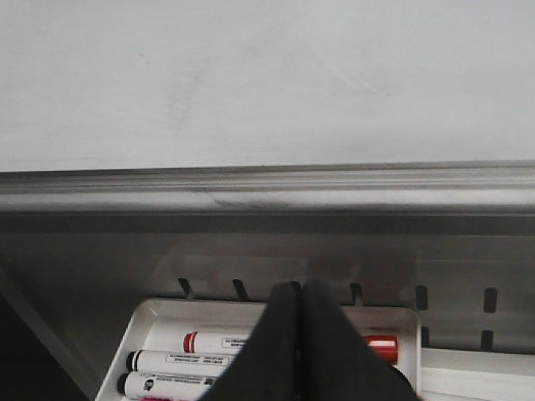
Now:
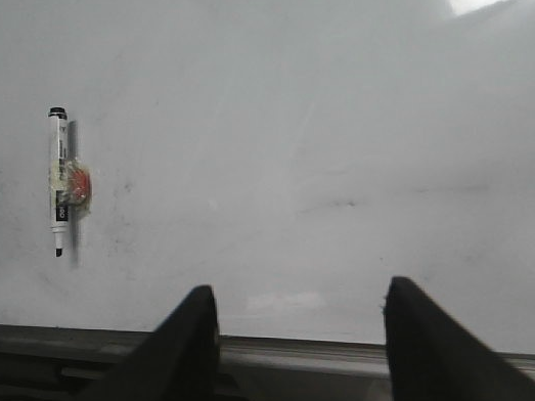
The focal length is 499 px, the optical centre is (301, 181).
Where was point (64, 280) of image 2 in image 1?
out of view
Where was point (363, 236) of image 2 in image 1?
[121, 26]
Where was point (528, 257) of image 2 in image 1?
[320, 45]
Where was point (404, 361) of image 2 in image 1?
on the gripper
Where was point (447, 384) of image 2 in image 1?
on the gripper
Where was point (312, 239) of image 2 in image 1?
[53, 33]
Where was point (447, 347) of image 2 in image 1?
on the gripper
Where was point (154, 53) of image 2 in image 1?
out of view
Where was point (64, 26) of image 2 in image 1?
out of view
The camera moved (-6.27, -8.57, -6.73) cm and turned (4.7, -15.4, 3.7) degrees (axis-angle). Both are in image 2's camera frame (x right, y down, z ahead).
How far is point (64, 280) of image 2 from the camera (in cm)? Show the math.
Match in image 1: out of view, so can't triangulate
Estimated depth ~ 47.6 cm
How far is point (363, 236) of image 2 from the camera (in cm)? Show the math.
Match in image 1: (121, 26)
Lens distortion: small
With the camera's turn undone = (121, 26) rotated by (-4.7, 15.4, -3.7) degrees = (257, 84)
Disparity in y = 84 - 236 = -152 px
Pixels from centre = 84 - 181 = -97 px
Depth = (focal length * move down - pixels from centre * move ahead) / disparity = (499 * (-8.57) - (-97) * (-6.73)) / (-152) = (-4276.43 - 652.81) / (-152) = -4929.24 / (-152) = 32.4 cm
